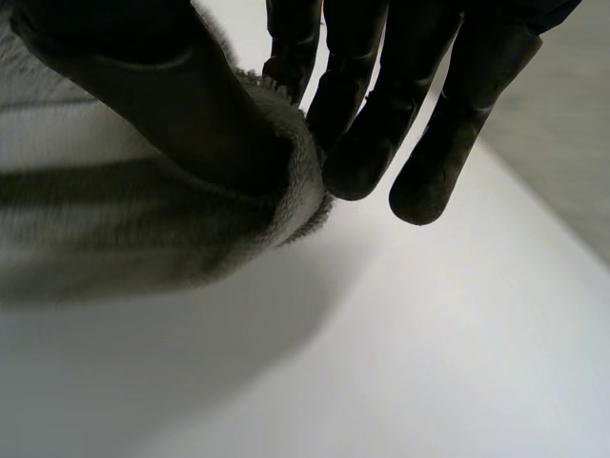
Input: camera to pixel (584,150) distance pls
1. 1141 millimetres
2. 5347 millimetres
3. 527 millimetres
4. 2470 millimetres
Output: 3
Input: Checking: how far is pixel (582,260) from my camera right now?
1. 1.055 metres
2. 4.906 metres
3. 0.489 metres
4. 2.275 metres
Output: 3
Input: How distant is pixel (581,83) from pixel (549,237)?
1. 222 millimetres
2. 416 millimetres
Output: 1
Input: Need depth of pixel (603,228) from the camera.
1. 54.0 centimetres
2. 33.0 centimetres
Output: 1
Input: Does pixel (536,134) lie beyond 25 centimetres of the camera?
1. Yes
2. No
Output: 1
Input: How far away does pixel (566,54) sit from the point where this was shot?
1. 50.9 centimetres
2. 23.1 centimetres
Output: 1
